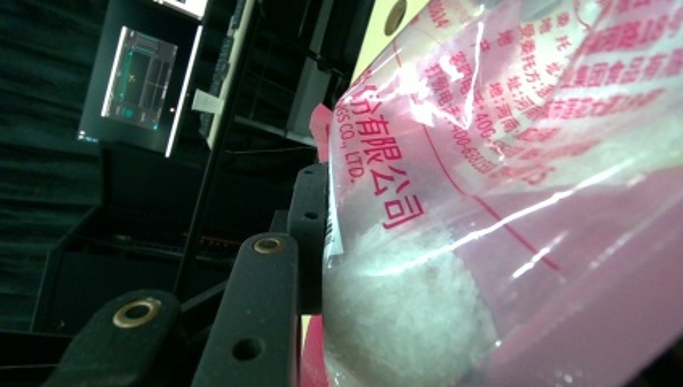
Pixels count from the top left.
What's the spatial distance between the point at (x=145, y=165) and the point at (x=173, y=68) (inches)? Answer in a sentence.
The distance from the point at (x=145, y=165) to the point at (x=173, y=68) is 17.7 inches.

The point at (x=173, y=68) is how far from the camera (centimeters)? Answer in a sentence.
The depth of the point at (x=173, y=68) is 154.2 centimeters.

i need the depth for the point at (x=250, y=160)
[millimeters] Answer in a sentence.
From where the picture was taken, the point at (x=250, y=160) is about 1932 millimeters away.

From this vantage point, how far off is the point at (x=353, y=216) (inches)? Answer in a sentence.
The camera is separated from the point at (x=353, y=216) by 3.4 inches.

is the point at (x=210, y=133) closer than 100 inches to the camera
yes

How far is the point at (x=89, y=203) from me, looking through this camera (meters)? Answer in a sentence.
The point at (x=89, y=203) has a depth from the camera of 1.798 meters.

